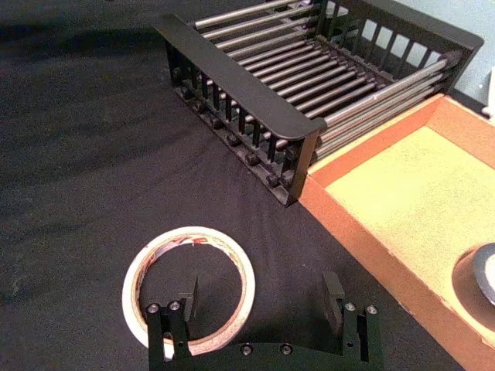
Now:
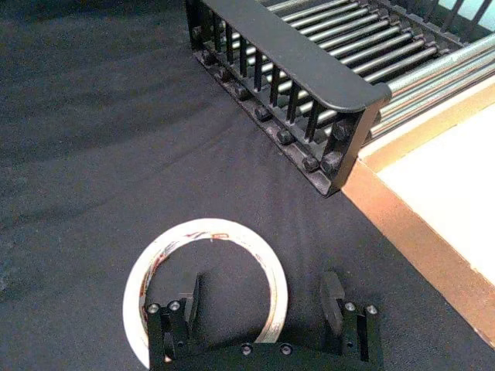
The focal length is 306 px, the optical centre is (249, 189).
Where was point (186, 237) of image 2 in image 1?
[171, 243]
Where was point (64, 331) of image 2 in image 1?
[72, 322]
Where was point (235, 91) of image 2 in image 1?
[210, 121]
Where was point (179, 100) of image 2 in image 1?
[162, 129]
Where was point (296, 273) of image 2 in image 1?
[262, 267]
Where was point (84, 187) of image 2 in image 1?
[83, 205]
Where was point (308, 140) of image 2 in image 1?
[270, 161]
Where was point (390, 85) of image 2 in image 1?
[328, 117]
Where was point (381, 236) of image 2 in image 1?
[330, 235]
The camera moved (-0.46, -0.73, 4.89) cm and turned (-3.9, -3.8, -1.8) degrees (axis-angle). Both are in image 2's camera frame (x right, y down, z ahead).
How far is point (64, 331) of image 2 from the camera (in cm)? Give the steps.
Match in image 1: (72, 322)
Lens distortion: small
Without the rotation = (72, 322) rotated by (3.9, 3.8, 1.8) degrees = (99, 289)
Disparity in y = 289 − 331 = -42 px
Pixels from centre = 289 − 189 = 100 px
Depth = (focal length × move down − pixels from centre × move ahead) ÷ disparity = (306 × (-0.73) − 100 × 4.89) ÷ (-42) = (-223.38 − 489) ÷ (-42) = -712.38 ÷ (-42) = 17.0 cm
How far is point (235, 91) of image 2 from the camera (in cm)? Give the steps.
Match in image 1: (210, 121)
Lens distortion: small
Without the rotation = (210, 121) rotated by (3.9, 3.8, 1.8) degrees = (232, 98)
Disparity in y = 98 − 91 = 7 px, too small to triangulate
Depth by eye ≈ 27.6 cm
